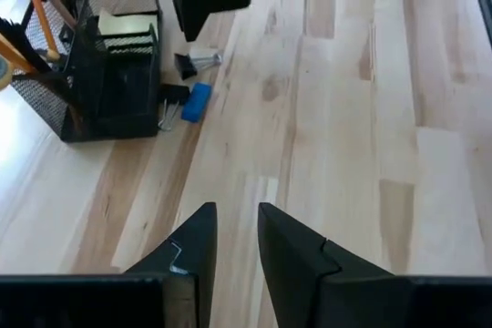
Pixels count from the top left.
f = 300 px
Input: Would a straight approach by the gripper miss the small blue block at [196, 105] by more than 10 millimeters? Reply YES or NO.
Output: YES.
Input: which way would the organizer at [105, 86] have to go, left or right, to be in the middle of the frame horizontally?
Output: Right.
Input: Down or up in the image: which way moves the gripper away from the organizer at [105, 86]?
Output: Down.
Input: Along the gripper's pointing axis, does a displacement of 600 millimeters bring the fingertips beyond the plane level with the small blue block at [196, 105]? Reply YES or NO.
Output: YES.
